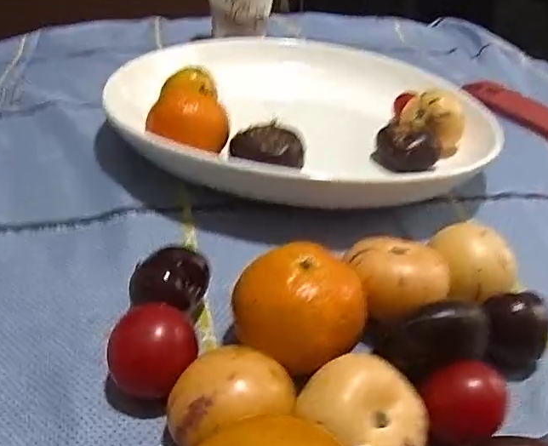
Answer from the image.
**What is the Euclidean distance between the white plate seen at (329, 190) and the spot at pixel (83, 8)? In mm, please.**
1169 millimetres

**Depth estimate for the white plate seen at (329, 190), please. In mm, please.**
239 millimetres

**How far is the spot at pixel (45, 37) to the spot at pixel (132, 244)? In mm, please.**
438 millimetres

**In terms of distance from the camera, does the spot at pixel (439, 93) exceed the spot at pixel (73, 408)? Answer yes or no.**
Yes

